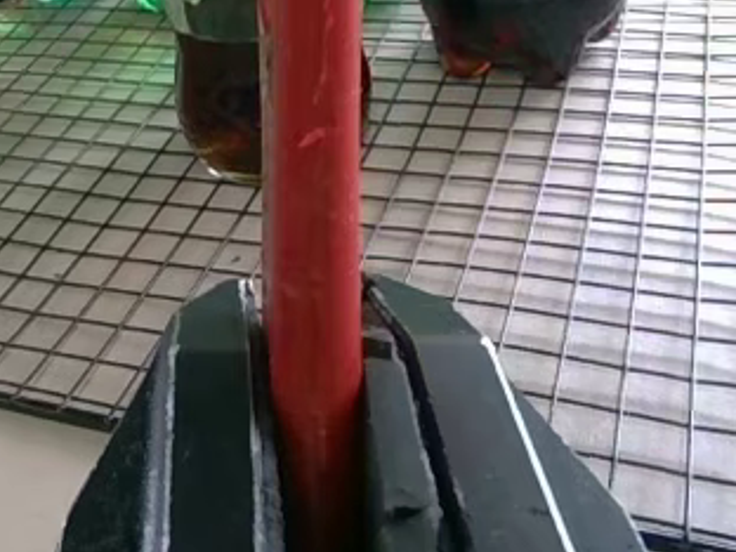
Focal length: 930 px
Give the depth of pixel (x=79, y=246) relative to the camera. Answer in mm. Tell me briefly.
The z-distance from the camera to pixel (x=79, y=246) is 246 mm.
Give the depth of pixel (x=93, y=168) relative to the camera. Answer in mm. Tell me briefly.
The z-distance from the camera to pixel (x=93, y=168) is 273 mm.
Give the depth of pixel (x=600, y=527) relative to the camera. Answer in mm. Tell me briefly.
The z-distance from the camera to pixel (x=600, y=527) is 68 mm.
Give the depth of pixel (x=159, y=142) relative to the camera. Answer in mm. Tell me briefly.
The z-distance from the camera to pixel (x=159, y=142) is 281 mm.
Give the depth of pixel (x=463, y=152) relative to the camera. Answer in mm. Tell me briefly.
The z-distance from the camera to pixel (x=463, y=152) is 267 mm.
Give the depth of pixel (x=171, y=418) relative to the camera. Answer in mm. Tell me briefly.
The z-distance from the camera to pixel (x=171, y=418) is 69 mm.
